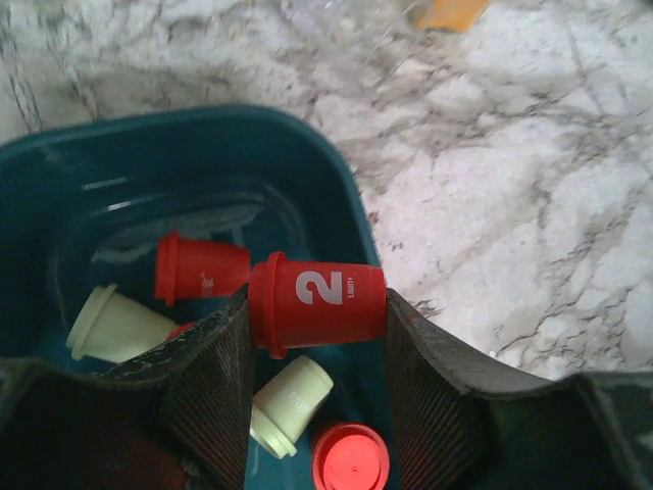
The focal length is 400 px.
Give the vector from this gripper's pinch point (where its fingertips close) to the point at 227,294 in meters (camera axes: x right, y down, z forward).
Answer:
(-0.043, 0.006, 0.049)

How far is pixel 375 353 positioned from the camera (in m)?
0.19

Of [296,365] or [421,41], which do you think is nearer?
[296,365]

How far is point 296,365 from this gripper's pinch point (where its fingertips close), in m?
0.07

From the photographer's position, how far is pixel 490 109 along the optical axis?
0.28 meters

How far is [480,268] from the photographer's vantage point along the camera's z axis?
0.26 meters

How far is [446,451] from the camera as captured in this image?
65mm

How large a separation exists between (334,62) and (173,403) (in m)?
0.24

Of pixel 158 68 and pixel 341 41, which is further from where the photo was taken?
pixel 341 41

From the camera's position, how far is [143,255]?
0.21 metres

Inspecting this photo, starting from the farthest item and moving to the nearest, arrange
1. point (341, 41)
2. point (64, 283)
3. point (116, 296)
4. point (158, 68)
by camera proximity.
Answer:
point (341, 41) → point (158, 68) → point (64, 283) → point (116, 296)

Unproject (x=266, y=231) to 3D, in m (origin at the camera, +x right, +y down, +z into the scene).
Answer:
(-0.033, -0.009, 0.224)

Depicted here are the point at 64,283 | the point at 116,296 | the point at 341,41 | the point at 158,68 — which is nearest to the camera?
the point at 116,296

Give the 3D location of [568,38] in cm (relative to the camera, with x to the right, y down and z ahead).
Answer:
(18.7, -16.1, 30.5)

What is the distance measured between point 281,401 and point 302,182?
0.11 meters

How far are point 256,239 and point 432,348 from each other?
0.496 ft

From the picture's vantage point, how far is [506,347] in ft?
0.83

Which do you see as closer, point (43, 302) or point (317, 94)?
point (43, 302)

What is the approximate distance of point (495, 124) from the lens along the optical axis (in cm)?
27.8

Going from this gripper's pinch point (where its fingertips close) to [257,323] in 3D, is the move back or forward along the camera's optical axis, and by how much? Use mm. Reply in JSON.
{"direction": "back", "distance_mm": 25}

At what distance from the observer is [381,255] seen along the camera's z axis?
0.24 metres

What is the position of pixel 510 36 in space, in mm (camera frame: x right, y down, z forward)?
(136, -156, 293)

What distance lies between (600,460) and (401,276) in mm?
214

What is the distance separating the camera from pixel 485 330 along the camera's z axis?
252 millimetres

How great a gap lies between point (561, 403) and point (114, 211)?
0.717 feet

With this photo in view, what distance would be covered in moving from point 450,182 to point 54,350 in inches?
9.55

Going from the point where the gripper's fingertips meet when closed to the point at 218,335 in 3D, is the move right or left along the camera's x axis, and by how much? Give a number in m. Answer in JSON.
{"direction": "left", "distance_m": 0.019}
